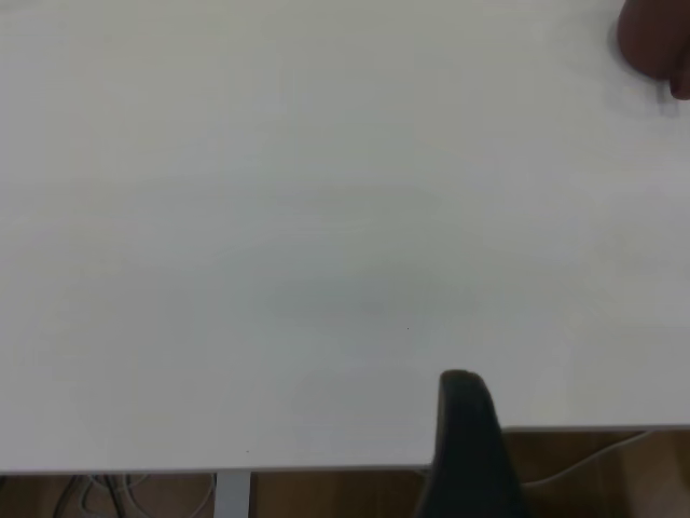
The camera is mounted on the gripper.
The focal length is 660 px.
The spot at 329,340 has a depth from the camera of 48 centimetres.
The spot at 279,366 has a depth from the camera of 48 centimetres.
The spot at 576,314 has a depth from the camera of 49 centimetres.
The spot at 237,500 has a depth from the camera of 122 centimetres.
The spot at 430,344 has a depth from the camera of 48 centimetres.
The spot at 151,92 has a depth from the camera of 58 centimetres.
